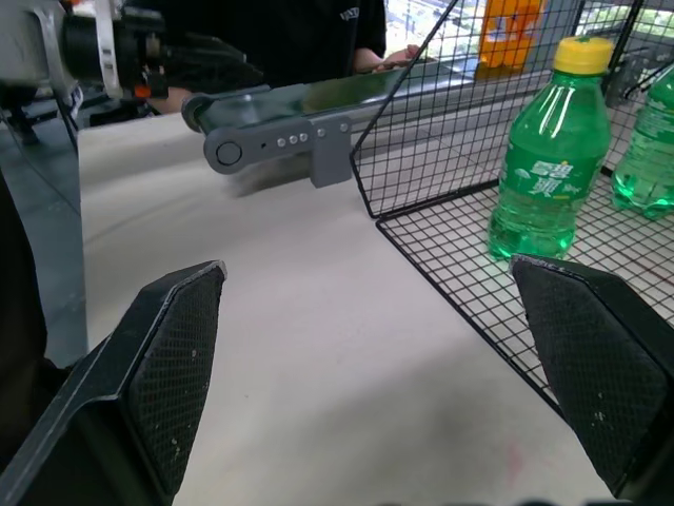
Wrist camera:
Given the point at column 555, row 285 and the point at column 609, row 49, return the one closer to the camera. Use a full sentence.
Answer:
The nearer to the camera, of the point at column 555, row 285 and the point at column 609, row 49, is the point at column 555, row 285.
How far does the camera sit from the point at column 323, row 169? Use a full sentence.
Answer:
The depth of the point at column 323, row 169 is 40.5 centimeters.
I'd like the distance from the camera to the point at column 166, row 52. Use a full sentence.
Answer:
The camera is separated from the point at column 166, row 52 by 32.7 centimeters.
What is the depth value of the point at column 349, row 392? Use a full sentence.
Answer:
From the viewpoint of this photo, the point at column 349, row 392 is 24.0 centimeters away.
Could you check which is nearer to the camera, the point at column 547, row 273 or the point at column 429, row 407? Use a full sentence.
Answer:
Of the point at column 547, row 273 and the point at column 429, row 407, the camera is closer to the point at column 547, row 273.
Tell me how far it is between the point at column 323, row 169 and the point at column 609, row 49. Use a full sentence.
Answer:
The segment joining the point at column 323, row 169 and the point at column 609, row 49 has a length of 24.1 centimeters.
